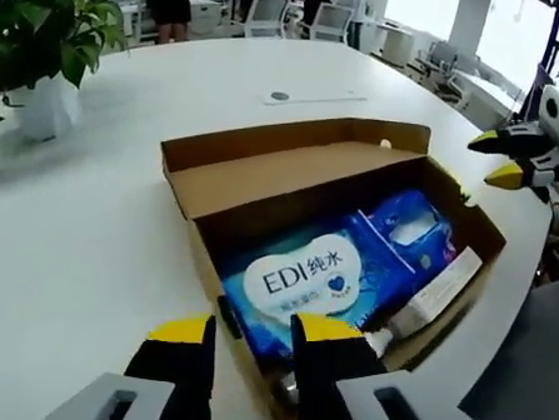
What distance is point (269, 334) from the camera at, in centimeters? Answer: The camera is 18.6 centimeters from point (269, 334).
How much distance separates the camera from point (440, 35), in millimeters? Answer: The camera is 3467 millimeters from point (440, 35).
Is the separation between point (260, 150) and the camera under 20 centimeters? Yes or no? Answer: No.
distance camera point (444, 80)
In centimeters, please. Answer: That's 342.9 centimeters.
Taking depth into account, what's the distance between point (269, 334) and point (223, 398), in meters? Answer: Around 0.072 meters.
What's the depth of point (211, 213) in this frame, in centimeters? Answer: Somewhere near 18.5 centimeters.
